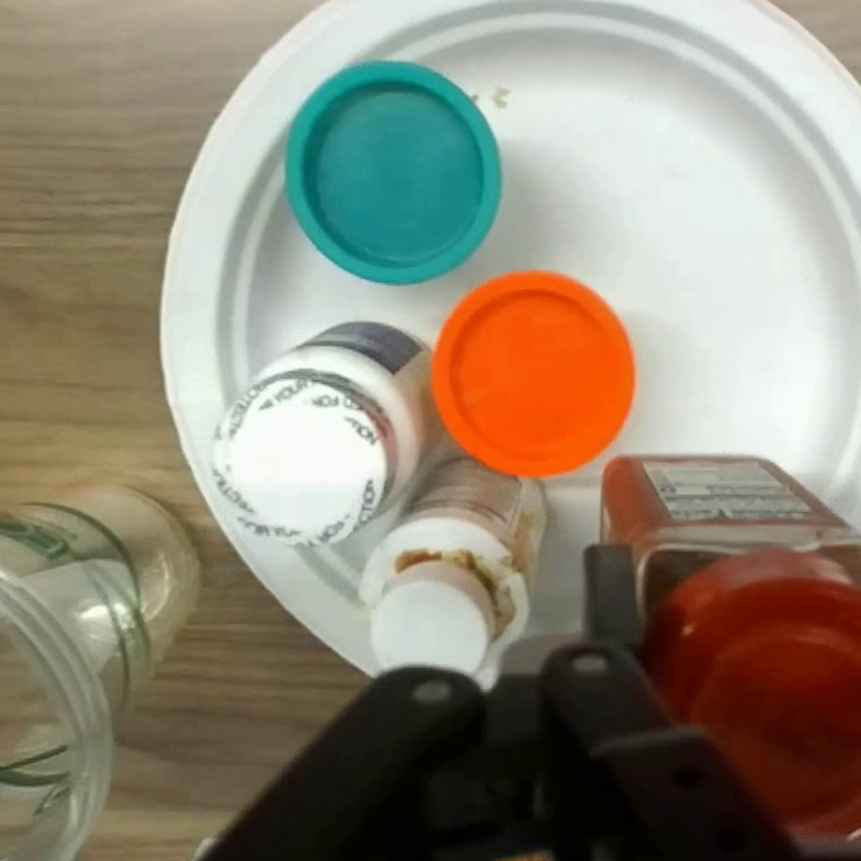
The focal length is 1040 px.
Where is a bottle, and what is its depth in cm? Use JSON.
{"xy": [447, 573], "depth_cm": 23.6}
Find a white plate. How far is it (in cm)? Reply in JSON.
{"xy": [707, 173], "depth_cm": 29.4}
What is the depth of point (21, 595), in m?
0.22
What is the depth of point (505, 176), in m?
0.30
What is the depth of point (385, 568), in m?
0.25
